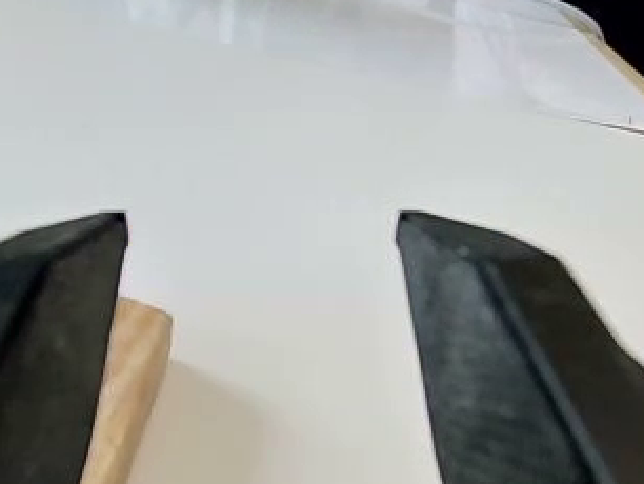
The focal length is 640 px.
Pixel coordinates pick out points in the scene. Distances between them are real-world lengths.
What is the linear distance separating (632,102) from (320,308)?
365mm

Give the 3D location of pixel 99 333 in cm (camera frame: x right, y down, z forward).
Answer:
(-3.2, 1.3, 8.9)

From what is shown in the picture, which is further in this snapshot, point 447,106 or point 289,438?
point 447,106

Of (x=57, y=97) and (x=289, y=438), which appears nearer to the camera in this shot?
(x=289, y=438)

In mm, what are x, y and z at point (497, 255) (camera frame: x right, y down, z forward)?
(20, 1, 78)

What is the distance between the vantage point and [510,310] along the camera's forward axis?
7.0 cm

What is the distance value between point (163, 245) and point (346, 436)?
0.09 m

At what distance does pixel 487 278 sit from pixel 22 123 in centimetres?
24.4

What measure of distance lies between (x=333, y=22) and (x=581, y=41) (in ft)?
0.83

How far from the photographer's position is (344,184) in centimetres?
28.3

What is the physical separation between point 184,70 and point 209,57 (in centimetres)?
3.0

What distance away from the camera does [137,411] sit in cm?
14.2

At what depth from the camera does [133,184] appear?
24.3cm

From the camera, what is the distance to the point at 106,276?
9.0cm

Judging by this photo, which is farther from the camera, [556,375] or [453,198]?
[453,198]

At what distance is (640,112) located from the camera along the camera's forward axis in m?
0.46

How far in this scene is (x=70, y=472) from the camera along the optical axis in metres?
0.08

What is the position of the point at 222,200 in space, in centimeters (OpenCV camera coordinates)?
(-3.9, -1.6, 24.9)

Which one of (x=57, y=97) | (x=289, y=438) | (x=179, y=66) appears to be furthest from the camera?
(x=179, y=66)

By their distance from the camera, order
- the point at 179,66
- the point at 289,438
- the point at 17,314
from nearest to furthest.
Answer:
the point at 17,314, the point at 289,438, the point at 179,66

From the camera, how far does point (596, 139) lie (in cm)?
39.7

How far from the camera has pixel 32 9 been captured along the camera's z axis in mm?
373

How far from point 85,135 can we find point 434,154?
0.17 meters
